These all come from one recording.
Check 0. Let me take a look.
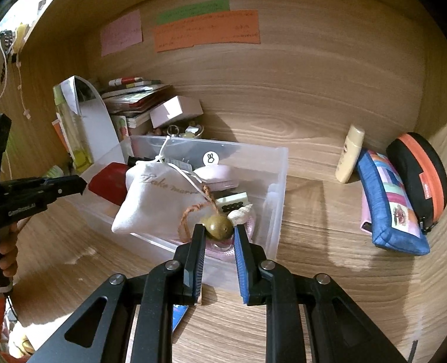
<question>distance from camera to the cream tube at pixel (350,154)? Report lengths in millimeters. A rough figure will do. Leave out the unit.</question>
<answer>241</answer>
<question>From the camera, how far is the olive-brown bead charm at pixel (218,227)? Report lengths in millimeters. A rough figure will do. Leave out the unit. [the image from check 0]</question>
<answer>113</answer>
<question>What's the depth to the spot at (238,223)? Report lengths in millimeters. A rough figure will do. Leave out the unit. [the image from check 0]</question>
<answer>178</answer>
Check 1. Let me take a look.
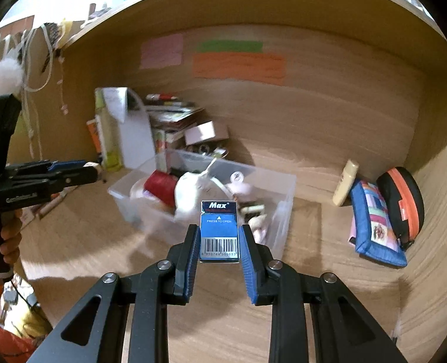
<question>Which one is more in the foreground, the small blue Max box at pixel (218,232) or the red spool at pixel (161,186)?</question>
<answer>small blue Max box</answer>
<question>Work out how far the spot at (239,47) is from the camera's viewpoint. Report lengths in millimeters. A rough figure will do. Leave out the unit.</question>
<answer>304</answer>
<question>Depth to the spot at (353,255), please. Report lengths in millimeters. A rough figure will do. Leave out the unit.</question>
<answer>234</answer>
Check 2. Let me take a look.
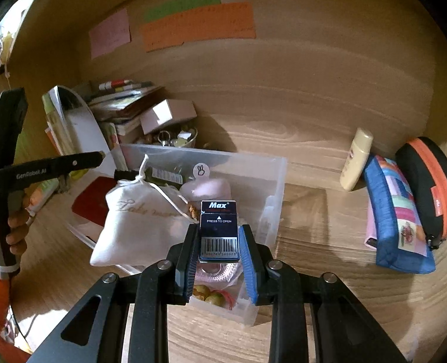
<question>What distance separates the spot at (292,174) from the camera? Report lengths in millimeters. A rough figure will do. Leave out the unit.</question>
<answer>291</answer>
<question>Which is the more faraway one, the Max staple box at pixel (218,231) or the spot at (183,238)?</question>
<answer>spot at (183,238)</answer>
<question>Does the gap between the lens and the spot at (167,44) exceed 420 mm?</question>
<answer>No.</answer>
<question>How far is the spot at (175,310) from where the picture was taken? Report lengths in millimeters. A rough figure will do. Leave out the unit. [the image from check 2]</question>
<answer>145</answer>
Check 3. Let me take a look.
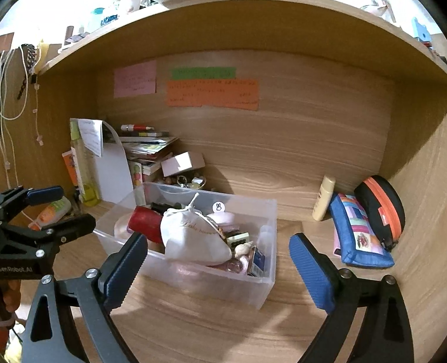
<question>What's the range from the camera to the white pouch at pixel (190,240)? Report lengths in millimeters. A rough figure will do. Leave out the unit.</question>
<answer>192</answer>
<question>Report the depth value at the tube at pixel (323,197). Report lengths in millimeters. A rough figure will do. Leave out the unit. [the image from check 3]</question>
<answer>340</answer>
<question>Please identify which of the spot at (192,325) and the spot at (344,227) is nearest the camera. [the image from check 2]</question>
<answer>spot at (192,325)</answer>
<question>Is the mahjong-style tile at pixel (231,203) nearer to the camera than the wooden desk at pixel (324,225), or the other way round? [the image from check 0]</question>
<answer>mahjong-style tile</answer>
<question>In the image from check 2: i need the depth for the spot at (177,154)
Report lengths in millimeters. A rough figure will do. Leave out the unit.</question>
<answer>234</answer>
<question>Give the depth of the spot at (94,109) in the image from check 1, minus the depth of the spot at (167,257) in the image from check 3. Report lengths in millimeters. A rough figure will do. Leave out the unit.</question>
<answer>226</answer>
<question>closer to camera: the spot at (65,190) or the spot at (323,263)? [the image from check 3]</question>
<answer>spot at (323,263)</answer>
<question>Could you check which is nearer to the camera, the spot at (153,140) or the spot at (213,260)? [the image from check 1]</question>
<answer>spot at (213,260)</answer>
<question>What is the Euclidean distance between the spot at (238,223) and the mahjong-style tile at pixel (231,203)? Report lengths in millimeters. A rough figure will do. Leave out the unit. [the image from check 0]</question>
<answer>22</answer>
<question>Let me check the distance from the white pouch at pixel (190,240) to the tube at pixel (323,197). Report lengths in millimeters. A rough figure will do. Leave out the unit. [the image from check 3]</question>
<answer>289</answer>
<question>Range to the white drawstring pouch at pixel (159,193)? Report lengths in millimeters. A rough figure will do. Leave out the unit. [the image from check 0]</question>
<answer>143</answer>
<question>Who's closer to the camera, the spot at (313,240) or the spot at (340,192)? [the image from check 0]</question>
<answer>spot at (313,240)</answer>
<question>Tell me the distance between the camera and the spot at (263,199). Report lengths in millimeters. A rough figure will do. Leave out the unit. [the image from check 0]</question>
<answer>253</answer>
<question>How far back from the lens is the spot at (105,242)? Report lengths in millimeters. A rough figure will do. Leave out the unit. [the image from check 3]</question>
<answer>216</answer>
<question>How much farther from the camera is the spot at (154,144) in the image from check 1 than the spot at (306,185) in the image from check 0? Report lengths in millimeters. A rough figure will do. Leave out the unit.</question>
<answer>103</answer>
